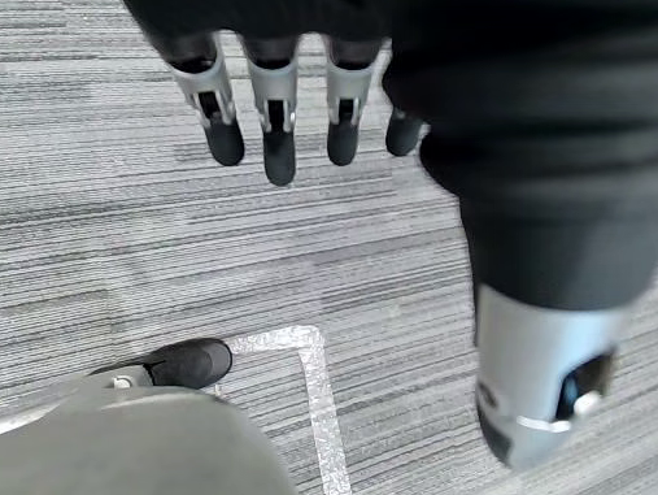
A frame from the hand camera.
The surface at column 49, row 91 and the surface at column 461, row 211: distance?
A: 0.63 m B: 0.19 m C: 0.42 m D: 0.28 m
A: 0.63 m
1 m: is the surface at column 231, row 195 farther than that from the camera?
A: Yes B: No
B: No
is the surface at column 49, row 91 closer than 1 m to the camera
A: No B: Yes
B: Yes
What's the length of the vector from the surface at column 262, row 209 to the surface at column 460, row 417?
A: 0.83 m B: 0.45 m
B: 0.45 m
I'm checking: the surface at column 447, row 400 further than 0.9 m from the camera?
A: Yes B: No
B: No
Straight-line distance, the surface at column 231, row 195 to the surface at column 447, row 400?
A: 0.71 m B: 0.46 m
B: 0.46 m
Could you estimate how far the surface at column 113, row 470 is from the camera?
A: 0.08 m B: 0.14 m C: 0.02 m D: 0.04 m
B: 0.14 m
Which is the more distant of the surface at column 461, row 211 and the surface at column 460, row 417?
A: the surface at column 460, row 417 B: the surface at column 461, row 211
A: the surface at column 460, row 417
